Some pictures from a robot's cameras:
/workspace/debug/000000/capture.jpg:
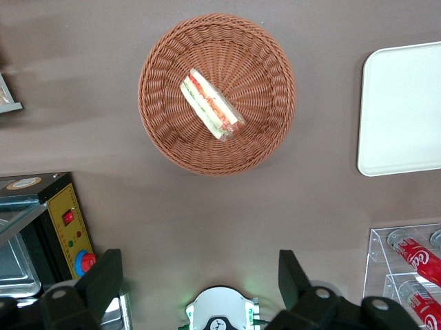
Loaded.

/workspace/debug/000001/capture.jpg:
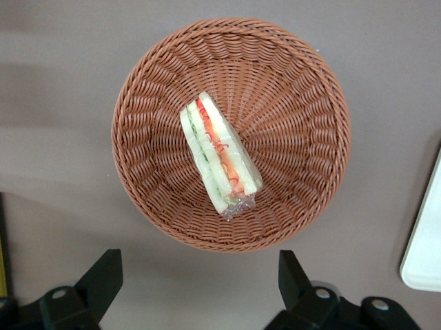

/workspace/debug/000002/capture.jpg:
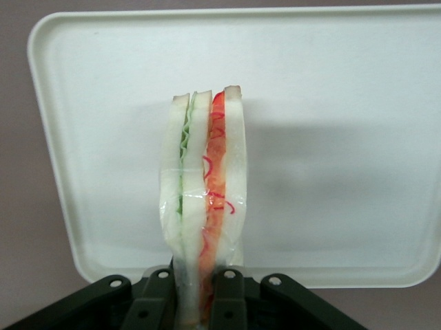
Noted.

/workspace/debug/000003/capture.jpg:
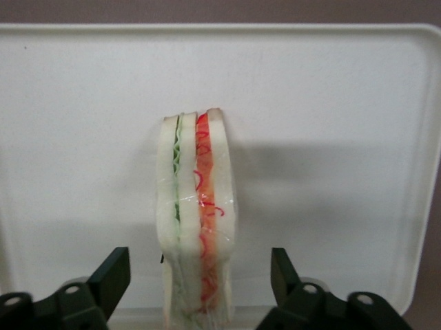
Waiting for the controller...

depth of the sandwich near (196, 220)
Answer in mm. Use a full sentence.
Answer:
From where the picture was taken, the sandwich near (196, 220) is about 145 mm away.
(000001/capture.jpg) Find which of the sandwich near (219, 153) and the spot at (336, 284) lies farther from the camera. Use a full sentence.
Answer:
Comparing the spot at (336, 284) and the sandwich near (219, 153), the more distant object is the spot at (336, 284).
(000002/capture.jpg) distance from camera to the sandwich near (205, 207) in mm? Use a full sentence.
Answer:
In camera coordinates, the sandwich near (205, 207) has a depth of 128 mm.
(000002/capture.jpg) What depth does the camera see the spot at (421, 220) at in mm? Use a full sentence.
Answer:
The spot at (421, 220) has a depth from the camera of 268 mm.
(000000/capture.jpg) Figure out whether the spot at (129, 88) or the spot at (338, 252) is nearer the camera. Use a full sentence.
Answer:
Of the two, the spot at (338, 252) and the spot at (129, 88), the one nearest the camera is the spot at (129, 88).
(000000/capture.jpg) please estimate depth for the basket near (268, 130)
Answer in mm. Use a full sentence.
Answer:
Seen from the camera, the basket near (268, 130) lies at a depth of 539 mm.
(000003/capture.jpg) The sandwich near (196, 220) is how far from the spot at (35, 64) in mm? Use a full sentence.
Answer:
The estimated distance from the sandwich near (196, 220) to the spot at (35, 64) is 178 mm.
